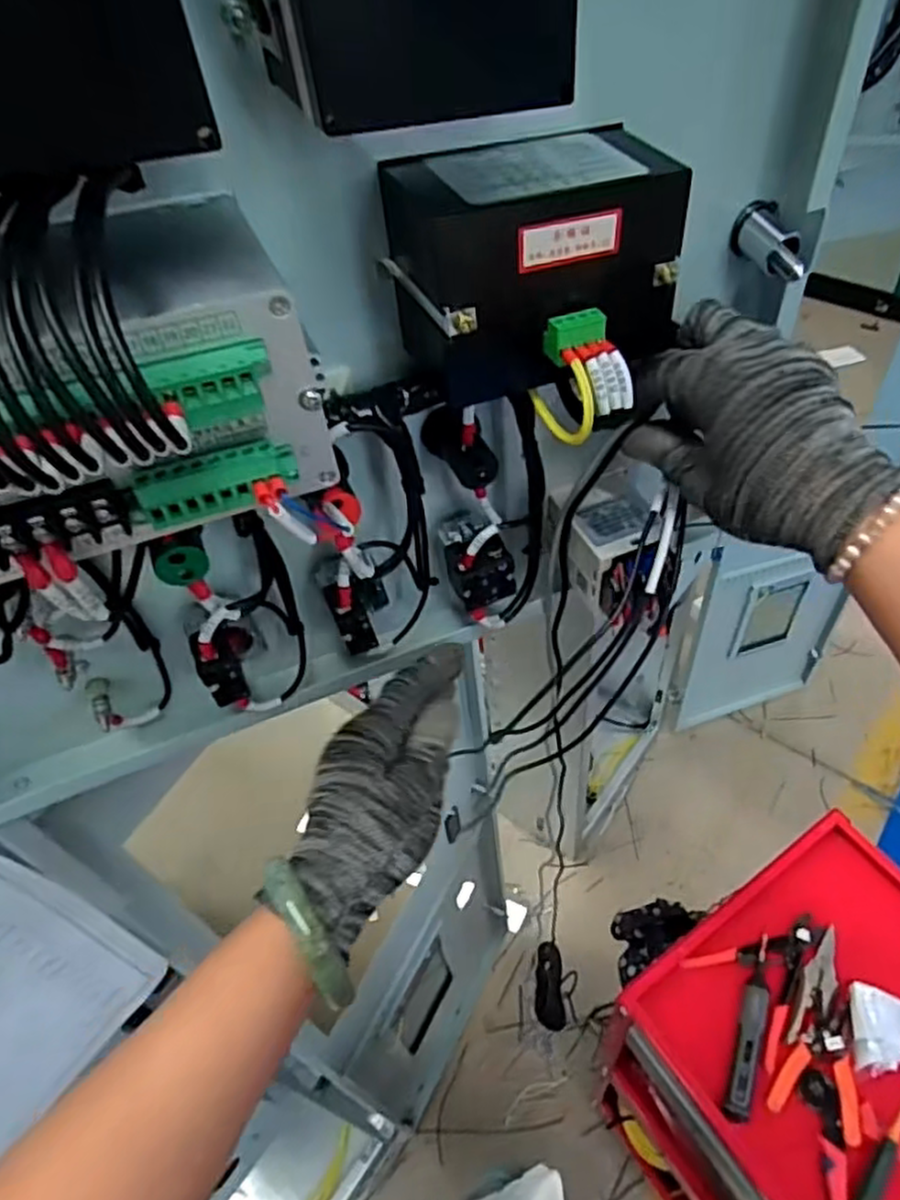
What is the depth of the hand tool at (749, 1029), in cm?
88.6
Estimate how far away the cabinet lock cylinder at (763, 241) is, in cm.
34.5
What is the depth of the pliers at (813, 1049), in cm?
89.4
